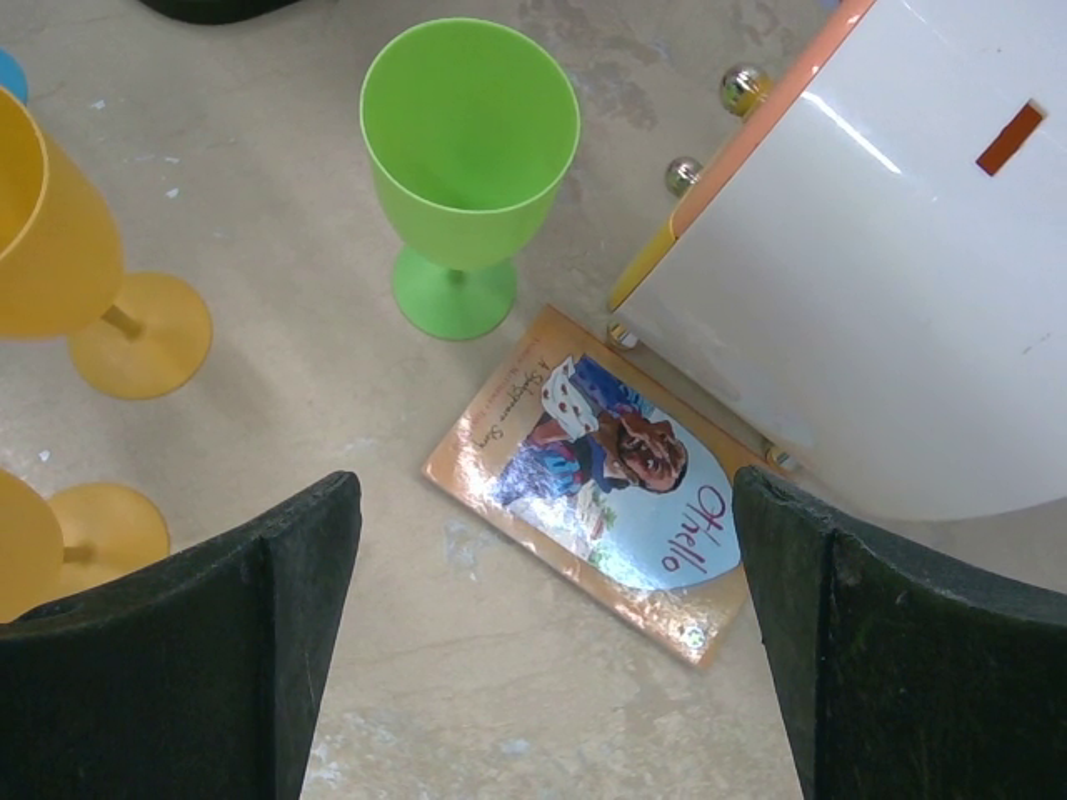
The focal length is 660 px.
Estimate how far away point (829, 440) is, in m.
0.286
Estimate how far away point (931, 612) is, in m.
0.072
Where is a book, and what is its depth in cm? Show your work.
Location: (572, 454)
Edge pixels: (560, 572), (683, 403)
Apparent size = sqrt((683 - 560)**2 + (572 - 403)**2) = 209 px
Actual size ~ 12.8 cm
Depth = focal length * actual size / apparent size = 660 * 12.8 / 209 = 40.4 cm
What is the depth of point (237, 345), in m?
0.376
